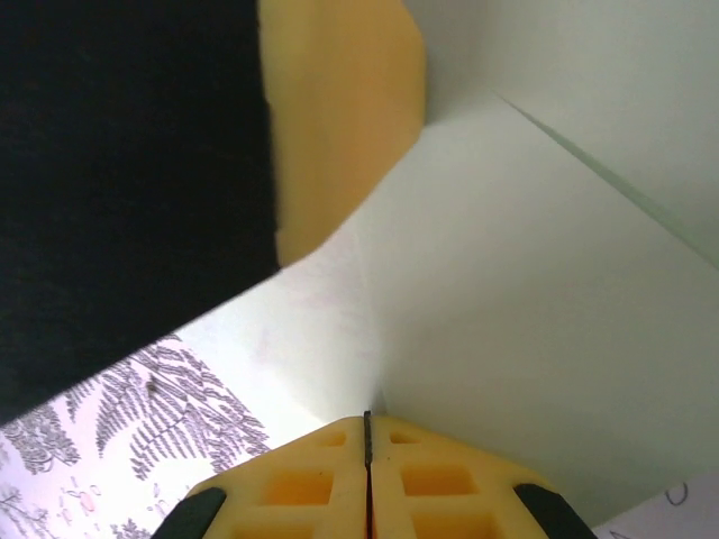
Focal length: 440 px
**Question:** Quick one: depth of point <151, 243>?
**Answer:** about 3.8 cm

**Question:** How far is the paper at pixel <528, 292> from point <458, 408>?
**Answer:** about 2.7 cm

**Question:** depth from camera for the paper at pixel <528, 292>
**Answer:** about 7.1 cm

